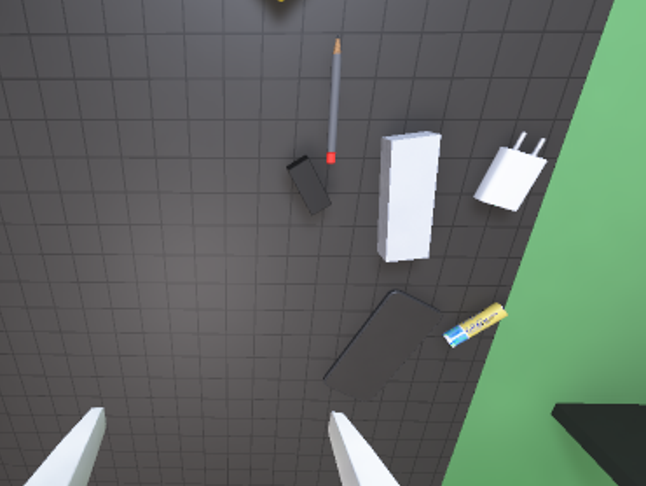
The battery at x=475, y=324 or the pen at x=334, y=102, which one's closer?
Looks like the pen.

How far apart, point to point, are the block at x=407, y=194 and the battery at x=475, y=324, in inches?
About 7.1in apart.

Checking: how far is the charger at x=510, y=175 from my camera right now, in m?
Maybe 0.427m.

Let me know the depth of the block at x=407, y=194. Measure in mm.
That's 405mm.

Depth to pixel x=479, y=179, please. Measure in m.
It's roughly 0.445m from the lens.

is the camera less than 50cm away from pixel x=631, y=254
Nope

